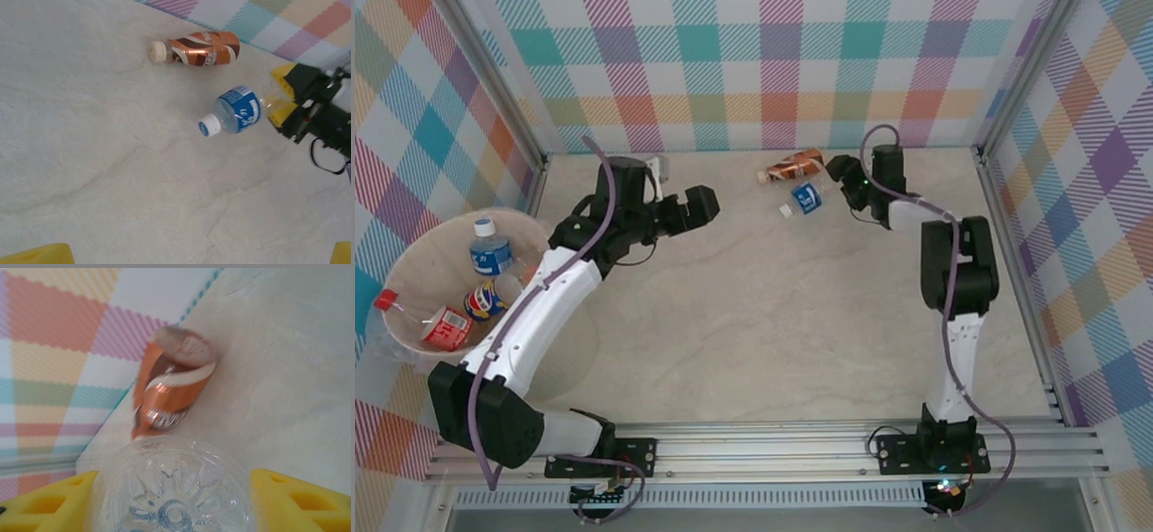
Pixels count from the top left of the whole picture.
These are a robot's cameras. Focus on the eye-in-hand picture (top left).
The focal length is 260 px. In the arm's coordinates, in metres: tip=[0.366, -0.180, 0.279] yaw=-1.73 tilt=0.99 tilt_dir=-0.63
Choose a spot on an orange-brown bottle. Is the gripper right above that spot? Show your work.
Orange-brown bottle: pixel (200, 49)
Where the gripper would land: (71, 261)
Offset right in the image ≈ 0.133 m
Offset up in the image ≈ 0.329 m
Image right, in the arm's axes = (cos(yaw), sin(yaw)) = (cos(-1.73), sin(-1.73)) = (-0.159, -0.987)
Image up, in the arm's axes = (-sin(yaw), cos(yaw)) = (0.987, -0.159)
Move = offset right * image right + offset up * image up = 0.133 * (-0.159, -0.987) + 0.329 * (0.987, -0.159) = (0.304, -0.184) m
Target = tip + move = (0.366, -0.180) + (0.304, -0.184) = (0.670, -0.364) m
Length of the move = sqrt(0.304^2 + (-0.184)^2) = 0.355 m
Lined up (within 0.02 m)? 0.355 >= 0.02, so no
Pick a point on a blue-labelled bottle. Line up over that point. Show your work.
Blue-labelled bottle: pixel (237, 112)
Where the gripper would land: (71, 261)
Offset right in the image ≈ 0.168 m
Offset up in the image ≈ 0.197 m
Image right, in the arm's axes = (cos(yaw), sin(yaw)) = (cos(-1.73), sin(-1.73)) = (-0.159, -0.987)
Image up, in the arm's axes = (-sin(yaw), cos(yaw)) = (0.987, -0.159)
Move = offset right * image right + offset up * image up = 0.168 * (-0.159, -0.987) + 0.197 * (0.987, -0.159) = (0.168, -0.197) m
Target = tip + move = (0.366, -0.180) + (0.168, -0.197) = (0.534, -0.377) m
Length of the move = sqrt(0.168^2 + (-0.197)^2) = 0.259 m
Lined up before moving (within 0.02 m)? 0.259 >= 0.02, so no
